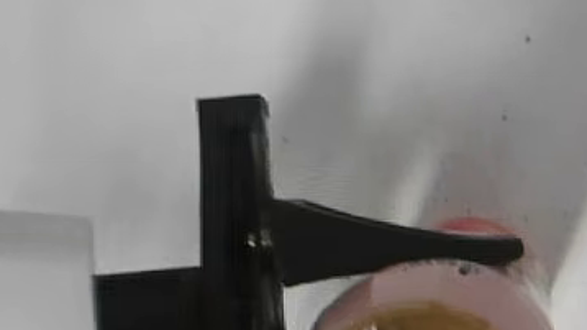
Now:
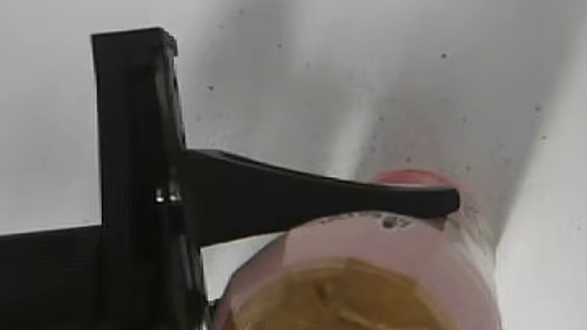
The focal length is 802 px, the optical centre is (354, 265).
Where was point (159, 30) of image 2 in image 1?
[257, 96]
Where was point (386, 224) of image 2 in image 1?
[461, 271]
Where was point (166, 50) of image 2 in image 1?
[261, 113]
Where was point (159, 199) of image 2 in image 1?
[251, 243]
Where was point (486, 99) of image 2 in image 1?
[544, 154]
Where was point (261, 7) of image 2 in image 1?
[336, 66]
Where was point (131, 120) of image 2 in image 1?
[231, 173]
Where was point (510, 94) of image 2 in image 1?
[568, 150]
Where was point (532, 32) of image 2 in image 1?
out of view
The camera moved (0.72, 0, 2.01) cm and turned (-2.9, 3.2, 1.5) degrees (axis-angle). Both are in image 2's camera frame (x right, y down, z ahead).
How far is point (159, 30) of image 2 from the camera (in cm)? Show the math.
Same point in image 1: (257, 96)
Lens distortion: small
With the camera's turn undone = (257, 96) rotated by (2.9, -3.2, -1.5) degrees = (205, 55)
Parallax in x = 205 - 159 = 46 px
Pixels from centre = 205 - 354 = -149 px
Depth = (focal length * move right - pixels from centre * move ahead) / parallax = (802 * 0.72 - (-149) * 2.01) / 46 = (577.44 - (-299.49)) / 46 = 876.93 / 46 = 19.1 cm
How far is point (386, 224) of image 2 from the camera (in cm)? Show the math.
Same point in image 1: (461, 271)
Lens distortion: small
With the camera's turn undone = (461, 271) rotated by (2.9, -3.2, -1.5) degrees = (415, 228)
Parallax in x = 415 - 386 = 29 px
Pixels from centre = 415 - 354 = 61 px
Depth = (focal length * move right - pixels from centre * move ahead) / parallax = (802 * 0.72 - 61 * 2.01) / 29 = (577.44 - 122.61) / 29 = 454.83 / 29 = 15.7 cm
